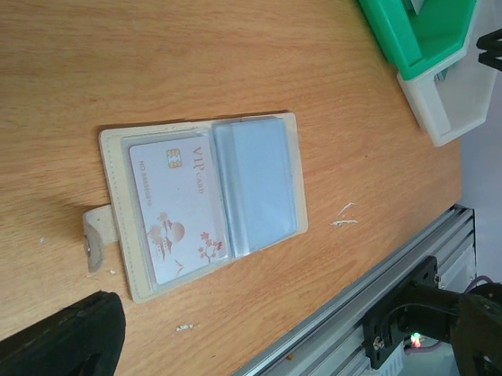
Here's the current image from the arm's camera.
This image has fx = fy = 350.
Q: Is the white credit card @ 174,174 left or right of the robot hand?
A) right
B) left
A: B) left
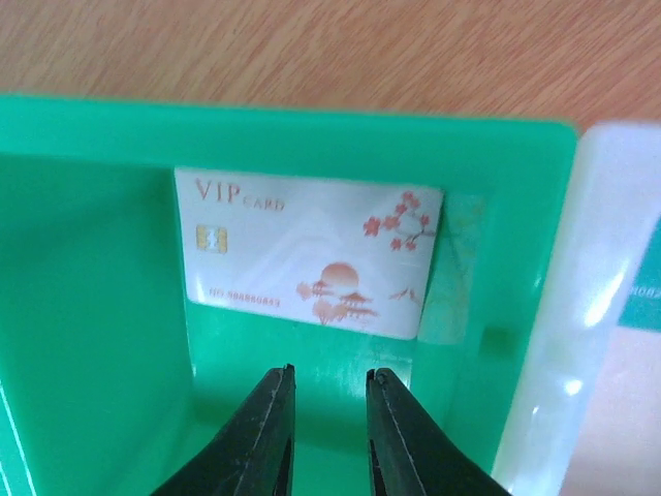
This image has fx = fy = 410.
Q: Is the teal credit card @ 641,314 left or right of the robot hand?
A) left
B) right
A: B) right
